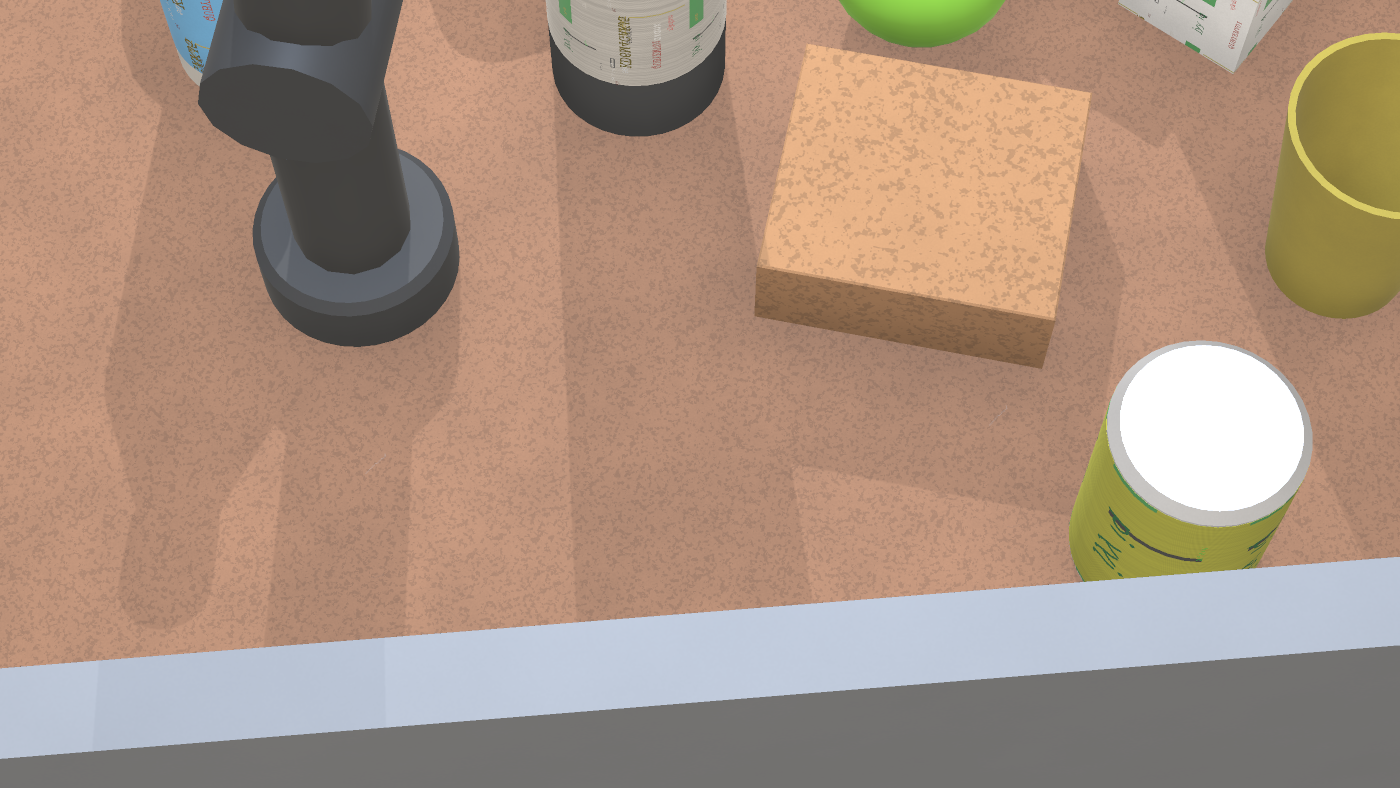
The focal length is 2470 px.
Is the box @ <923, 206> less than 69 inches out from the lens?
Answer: yes
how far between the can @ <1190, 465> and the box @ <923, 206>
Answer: ~7.1 inches
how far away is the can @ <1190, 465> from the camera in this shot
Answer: ~34.7 inches
